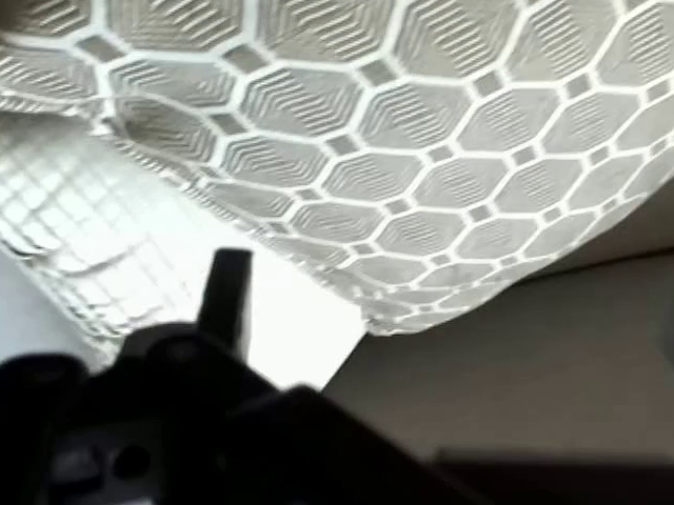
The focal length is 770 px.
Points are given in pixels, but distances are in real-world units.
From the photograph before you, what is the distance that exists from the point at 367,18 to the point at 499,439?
1.663ft

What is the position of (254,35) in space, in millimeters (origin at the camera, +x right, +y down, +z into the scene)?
(-31, -81, 283)

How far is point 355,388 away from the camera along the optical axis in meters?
0.745

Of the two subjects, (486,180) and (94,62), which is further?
(486,180)

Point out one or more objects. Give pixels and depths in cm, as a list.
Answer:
- pillow (419, 55): 30.4 cm

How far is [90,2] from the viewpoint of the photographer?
0.857 ft

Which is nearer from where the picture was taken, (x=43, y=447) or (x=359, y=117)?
(x=43, y=447)

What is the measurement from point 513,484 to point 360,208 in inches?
11.38

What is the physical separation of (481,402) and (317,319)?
21.9cm

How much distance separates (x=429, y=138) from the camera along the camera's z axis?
13.55 inches

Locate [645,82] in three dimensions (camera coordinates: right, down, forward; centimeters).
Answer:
(14.1, -7.9, 36.0)

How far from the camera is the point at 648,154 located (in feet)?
1.339

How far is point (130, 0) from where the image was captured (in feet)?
0.863

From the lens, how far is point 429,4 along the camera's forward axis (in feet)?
0.943

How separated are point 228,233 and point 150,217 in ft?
0.193

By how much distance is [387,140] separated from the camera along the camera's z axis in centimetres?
34.0

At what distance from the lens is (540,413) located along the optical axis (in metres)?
0.714

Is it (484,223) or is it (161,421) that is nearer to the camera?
(161,421)
